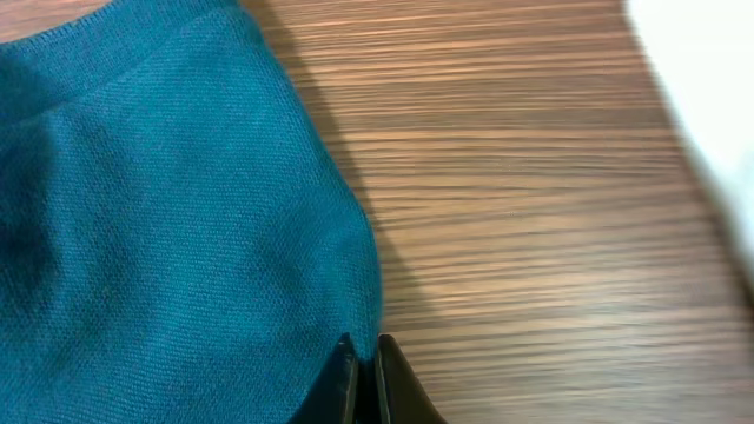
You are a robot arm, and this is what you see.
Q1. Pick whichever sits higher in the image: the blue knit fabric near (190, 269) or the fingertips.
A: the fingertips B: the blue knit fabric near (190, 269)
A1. B

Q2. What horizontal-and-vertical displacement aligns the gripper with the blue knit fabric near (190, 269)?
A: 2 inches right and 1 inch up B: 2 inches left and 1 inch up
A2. B

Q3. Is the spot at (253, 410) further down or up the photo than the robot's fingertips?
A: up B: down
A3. B

